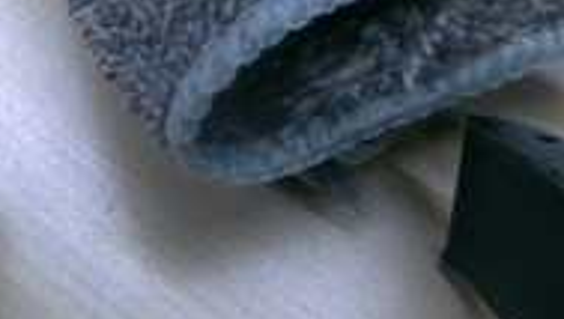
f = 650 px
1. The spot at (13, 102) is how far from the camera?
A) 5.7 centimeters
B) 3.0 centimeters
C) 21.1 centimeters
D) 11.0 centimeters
D) 11.0 centimeters
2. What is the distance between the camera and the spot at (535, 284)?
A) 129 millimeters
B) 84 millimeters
B) 84 millimeters
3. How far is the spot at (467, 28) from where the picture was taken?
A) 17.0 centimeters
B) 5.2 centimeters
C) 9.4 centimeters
C) 9.4 centimeters
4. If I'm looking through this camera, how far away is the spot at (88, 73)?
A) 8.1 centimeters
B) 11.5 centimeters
B) 11.5 centimeters
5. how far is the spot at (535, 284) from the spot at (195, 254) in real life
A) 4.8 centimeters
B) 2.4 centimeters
A) 4.8 centimeters
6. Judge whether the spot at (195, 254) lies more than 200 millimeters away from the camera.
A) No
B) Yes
A) No
